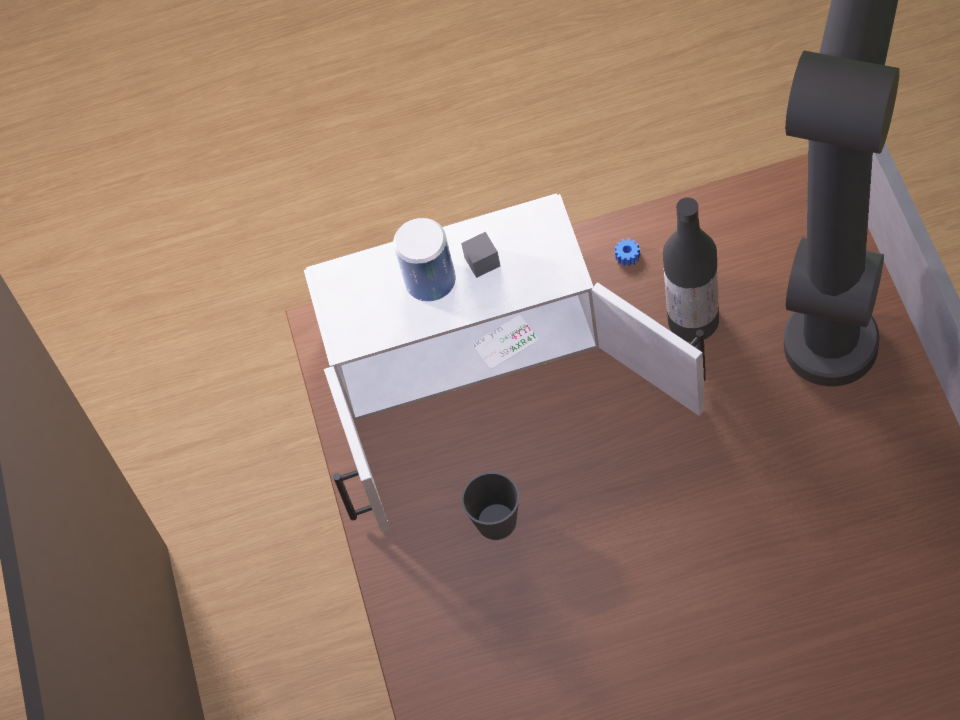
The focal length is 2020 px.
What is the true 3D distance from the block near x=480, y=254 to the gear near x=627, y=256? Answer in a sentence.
I'd say 1 foot.

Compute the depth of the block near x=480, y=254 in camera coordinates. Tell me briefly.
9 feet, roughly.

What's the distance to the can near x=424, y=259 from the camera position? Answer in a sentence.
The can near x=424, y=259 sits about 9 feet away.

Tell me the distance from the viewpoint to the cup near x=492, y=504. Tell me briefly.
Depth: 9 feet.

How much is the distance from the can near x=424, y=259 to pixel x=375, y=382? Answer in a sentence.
My estimate is 1 foot.

